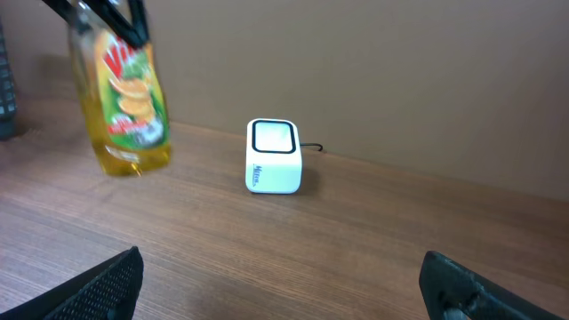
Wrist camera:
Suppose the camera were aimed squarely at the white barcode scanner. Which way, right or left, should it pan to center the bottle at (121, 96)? Left
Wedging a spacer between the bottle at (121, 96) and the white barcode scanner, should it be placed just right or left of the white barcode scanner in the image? Left
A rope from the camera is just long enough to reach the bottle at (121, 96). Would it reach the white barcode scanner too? No
